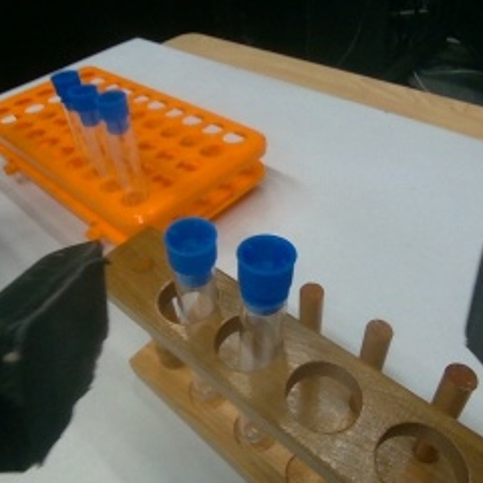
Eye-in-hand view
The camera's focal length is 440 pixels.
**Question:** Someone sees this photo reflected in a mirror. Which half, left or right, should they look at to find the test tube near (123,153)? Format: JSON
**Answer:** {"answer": "right"}

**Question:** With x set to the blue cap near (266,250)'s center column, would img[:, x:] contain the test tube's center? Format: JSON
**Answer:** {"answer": "no"}

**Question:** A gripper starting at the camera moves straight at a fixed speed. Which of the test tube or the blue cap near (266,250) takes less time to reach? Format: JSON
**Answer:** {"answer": "the blue cap"}

